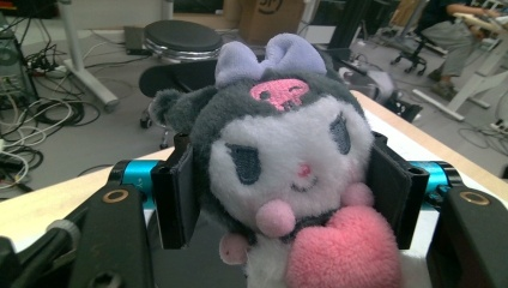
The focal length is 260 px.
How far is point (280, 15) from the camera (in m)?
2.30
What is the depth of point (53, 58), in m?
1.45
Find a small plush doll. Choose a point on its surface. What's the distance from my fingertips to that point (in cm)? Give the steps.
Where the fingertips would meet: at (277, 158), depth ≈ 11.2 cm
Small plush doll: at (276, 125), depth ≈ 8.6 cm
Forward = object depth − fingertip depth = 8.6 − 11.2 = -2.6 cm
Right of the fingertips ≈ -0.3 cm
Down from the fingertips ≈ -1.3 cm
Total distance = √(forward² + right² + down²) = √((-2.6)² + (-0.3)² + (-1.3)²) = 2.9 cm
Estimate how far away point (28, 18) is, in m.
1.68
